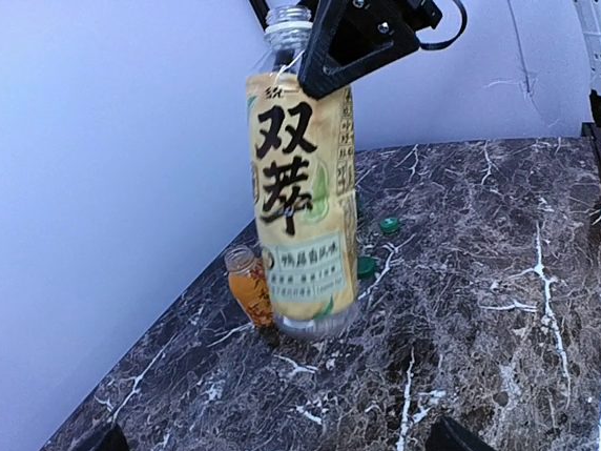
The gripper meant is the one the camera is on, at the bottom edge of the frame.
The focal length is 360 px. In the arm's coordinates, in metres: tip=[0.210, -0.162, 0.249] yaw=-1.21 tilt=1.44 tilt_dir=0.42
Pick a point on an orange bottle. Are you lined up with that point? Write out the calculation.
Orange bottle: pixel (248, 284)
Spot straight below the gripper: below the image
Gap right in the image ≈ -0.107 m
Gap up in the image ≈ 0.327 m
Image right, in the arm's axes = (cos(yaw), sin(yaw)) = (cos(-1.21), sin(-1.21)) = (0.353, -0.936)
Image up, in the arm's axes = (-sin(yaw), cos(yaw)) = (0.936, 0.353)
Move = gap right * image right + gap up * image up = -0.107 * (0.353, -0.936) + 0.327 * (0.936, 0.353) = (0.268, 0.216) m
Target = tip + move = (0.210, -0.162) + (0.268, 0.216) = (0.478, 0.054) m
Distance to move = sqrt(0.268^2 + 0.216^2) = 0.344 m
Lined up (within 0.02 m)? 0.344 >= 0.02, so no
